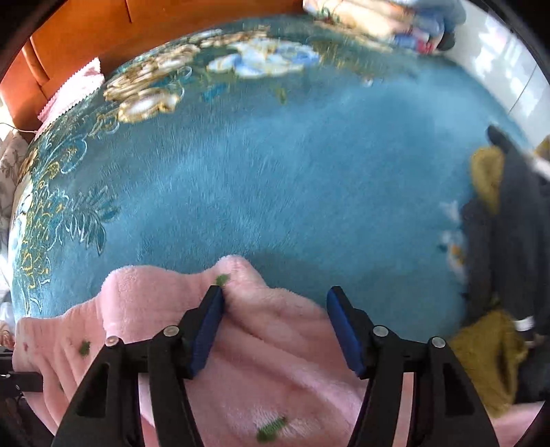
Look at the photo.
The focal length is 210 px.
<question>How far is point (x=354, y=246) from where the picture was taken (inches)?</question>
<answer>Roughly 5.3in from the viewpoint.</answer>
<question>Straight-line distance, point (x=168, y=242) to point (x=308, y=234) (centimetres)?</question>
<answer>Around 9.3cm, point to point.</answer>
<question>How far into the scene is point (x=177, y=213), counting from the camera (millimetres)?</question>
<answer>I'd estimate 136mm.</answer>
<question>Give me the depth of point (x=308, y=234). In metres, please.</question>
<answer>Point (x=308, y=234) sits about 0.135m away.</answer>
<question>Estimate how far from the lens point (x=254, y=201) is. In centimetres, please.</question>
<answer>Somewhere near 14.3cm.</answer>
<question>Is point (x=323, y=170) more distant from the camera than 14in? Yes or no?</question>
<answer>No.</answer>
